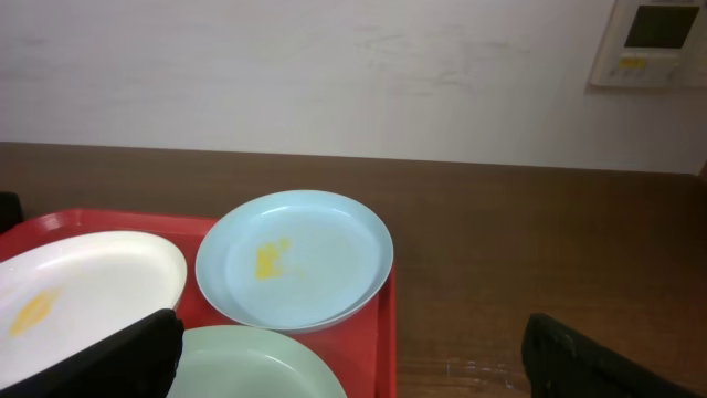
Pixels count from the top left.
If the camera turned toward the white plate at [82, 299] and badly overshot, from which edge of the view would the white plate at [82, 299] leave, left or right? Right.
If each half of the frame held a separate inventory, which half's inventory, right or left, would be missing the white plate at [82, 299]? Right.
